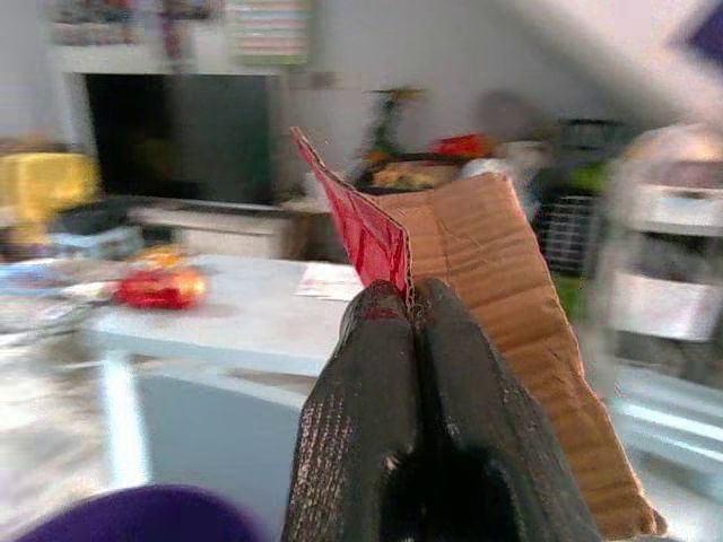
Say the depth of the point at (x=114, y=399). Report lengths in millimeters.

1017 millimeters

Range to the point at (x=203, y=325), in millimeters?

975 millimeters

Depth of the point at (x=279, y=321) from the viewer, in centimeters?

99.8 centimeters

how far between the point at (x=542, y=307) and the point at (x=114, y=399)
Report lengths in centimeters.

110.5 centimeters

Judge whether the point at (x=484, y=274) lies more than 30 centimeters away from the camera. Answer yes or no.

No

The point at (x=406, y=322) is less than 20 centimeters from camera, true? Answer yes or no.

Yes

